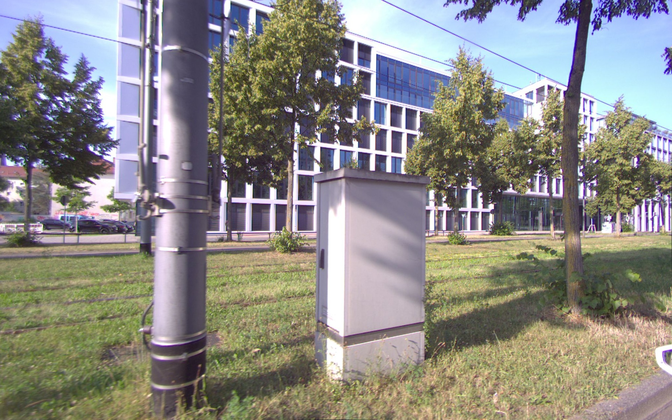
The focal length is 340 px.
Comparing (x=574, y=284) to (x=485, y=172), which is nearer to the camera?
(x=574, y=284)

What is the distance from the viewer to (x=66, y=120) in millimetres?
19730

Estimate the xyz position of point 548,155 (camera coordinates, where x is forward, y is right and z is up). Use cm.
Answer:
(2447, 1492, 386)

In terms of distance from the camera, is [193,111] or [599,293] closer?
[193,111]

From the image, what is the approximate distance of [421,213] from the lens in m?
3.20

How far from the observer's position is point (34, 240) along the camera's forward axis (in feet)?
61.8

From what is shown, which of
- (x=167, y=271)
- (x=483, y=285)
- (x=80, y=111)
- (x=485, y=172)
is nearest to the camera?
(x=483, y=285)

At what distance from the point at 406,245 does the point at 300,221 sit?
37601 mm

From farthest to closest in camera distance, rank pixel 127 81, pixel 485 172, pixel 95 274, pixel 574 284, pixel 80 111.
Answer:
pixel 485 172, pixel 80 111, pixel 95 274, pixel 574 284, pixel 127 81

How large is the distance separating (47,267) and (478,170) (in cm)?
3718

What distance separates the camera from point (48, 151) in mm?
19155

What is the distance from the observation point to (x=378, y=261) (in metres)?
2.96

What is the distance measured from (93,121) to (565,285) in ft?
78.4

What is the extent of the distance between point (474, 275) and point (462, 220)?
49002 mm

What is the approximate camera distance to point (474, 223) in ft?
183

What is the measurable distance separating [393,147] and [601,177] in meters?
24.7

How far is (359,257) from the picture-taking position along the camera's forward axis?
286 cm

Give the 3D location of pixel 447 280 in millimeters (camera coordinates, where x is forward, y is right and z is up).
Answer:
(7778, 2461, -1477)

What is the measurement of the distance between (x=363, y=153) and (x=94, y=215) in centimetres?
6817

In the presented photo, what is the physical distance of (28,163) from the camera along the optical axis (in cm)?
1863

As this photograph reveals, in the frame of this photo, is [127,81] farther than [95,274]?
No

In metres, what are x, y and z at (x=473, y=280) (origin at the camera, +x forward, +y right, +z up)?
(7.85, 3.06, -1.49)

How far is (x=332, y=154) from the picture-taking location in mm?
42604
